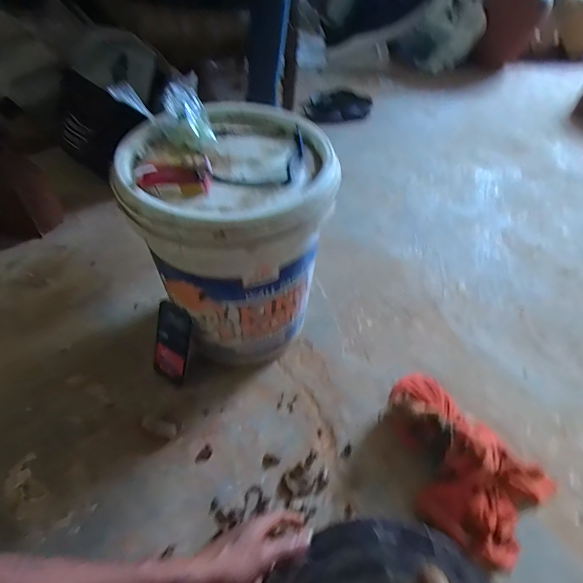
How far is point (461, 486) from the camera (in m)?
0.53
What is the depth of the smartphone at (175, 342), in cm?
65.4
